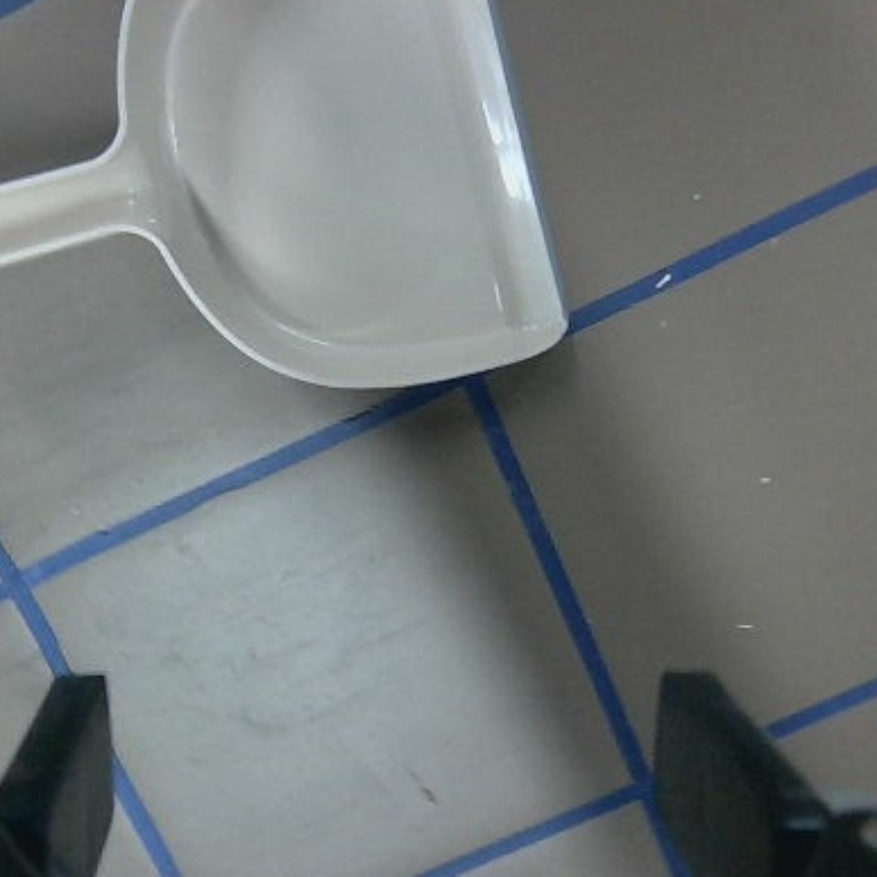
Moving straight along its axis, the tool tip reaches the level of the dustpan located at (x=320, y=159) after 338 mm.
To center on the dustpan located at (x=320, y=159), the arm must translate left.
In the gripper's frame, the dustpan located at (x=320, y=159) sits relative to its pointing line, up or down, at 96 mm up.
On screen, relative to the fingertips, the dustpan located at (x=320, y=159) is higher.
